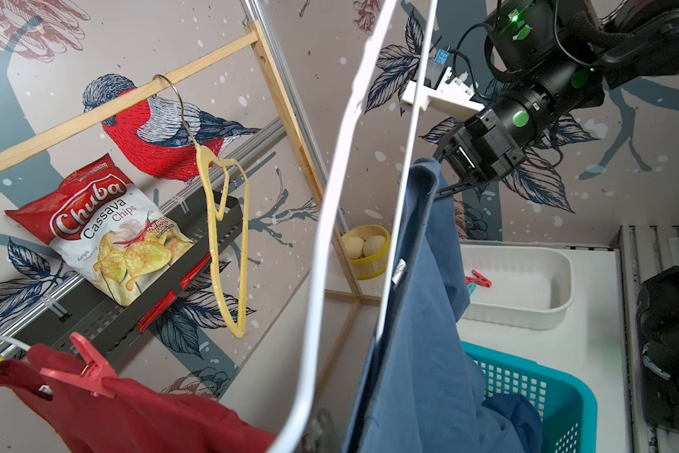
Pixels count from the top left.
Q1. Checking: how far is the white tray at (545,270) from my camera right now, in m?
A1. That's 0.611 meters.

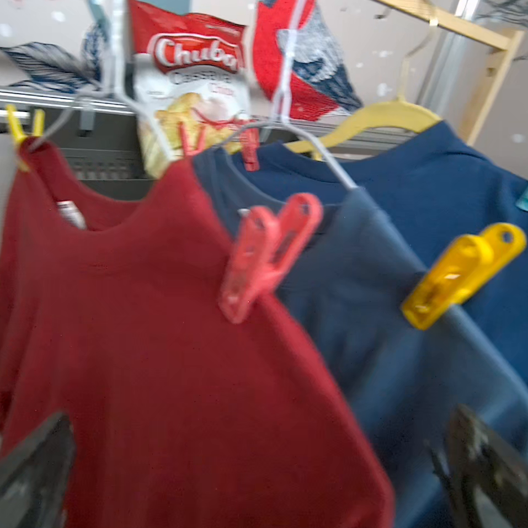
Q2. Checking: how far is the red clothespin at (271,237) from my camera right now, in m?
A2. That's 0.120 meters.

